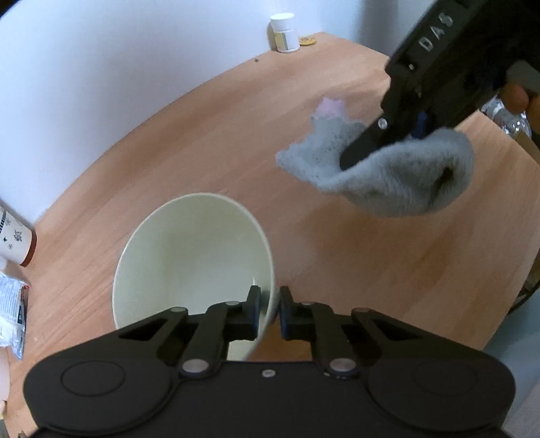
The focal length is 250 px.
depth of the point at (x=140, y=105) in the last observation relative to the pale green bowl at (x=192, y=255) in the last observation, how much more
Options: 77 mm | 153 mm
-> 153 mm
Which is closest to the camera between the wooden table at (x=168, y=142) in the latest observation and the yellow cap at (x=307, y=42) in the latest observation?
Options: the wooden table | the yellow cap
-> the wooden table
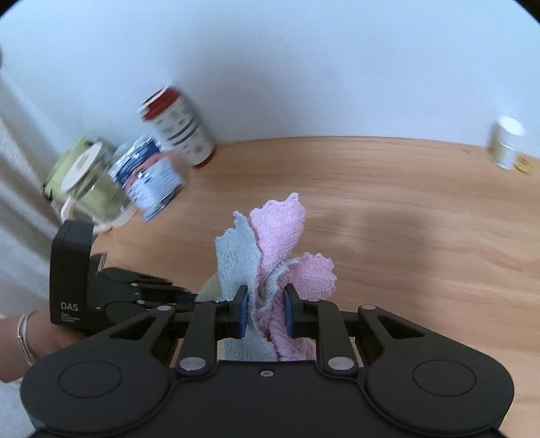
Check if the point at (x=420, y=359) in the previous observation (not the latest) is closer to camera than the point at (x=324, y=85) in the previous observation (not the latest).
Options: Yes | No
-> Yes
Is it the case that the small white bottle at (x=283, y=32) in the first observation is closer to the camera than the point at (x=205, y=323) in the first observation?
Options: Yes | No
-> No
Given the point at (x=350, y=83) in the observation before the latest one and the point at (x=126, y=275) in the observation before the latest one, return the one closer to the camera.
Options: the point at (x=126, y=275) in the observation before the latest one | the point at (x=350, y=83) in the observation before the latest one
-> the point at (x=126, y=275) in the observation before the latest one
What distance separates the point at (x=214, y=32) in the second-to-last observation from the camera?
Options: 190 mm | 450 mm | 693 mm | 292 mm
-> 292 mm
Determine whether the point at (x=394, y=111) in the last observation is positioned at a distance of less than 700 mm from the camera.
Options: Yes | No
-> Yes
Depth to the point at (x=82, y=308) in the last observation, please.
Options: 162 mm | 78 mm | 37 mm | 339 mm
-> 162 mm
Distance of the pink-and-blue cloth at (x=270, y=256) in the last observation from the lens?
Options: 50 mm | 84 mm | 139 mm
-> 139 mm
